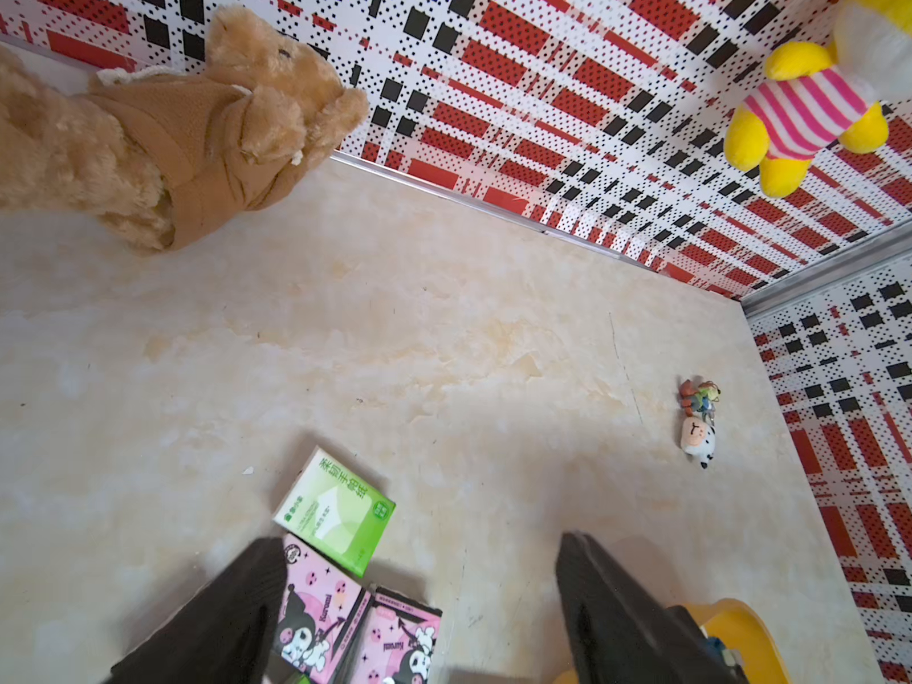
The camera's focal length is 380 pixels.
The gripper is lined up with the pink pack near x=325, y=602 once it moves 0.06 metres to the left and 0.17 metres down.
The lateral offset of the green pack near x=333, y=509 from the gripper fingertips is 0.06 metres to the left.
Compared with the jaws, the brown plush bear is off to the left.
The depth at the green pack near x=333, y=509 is 0.27 metres.
For the fingertips to be even with the brown plush bear, the arm must advance 0.20 metres.
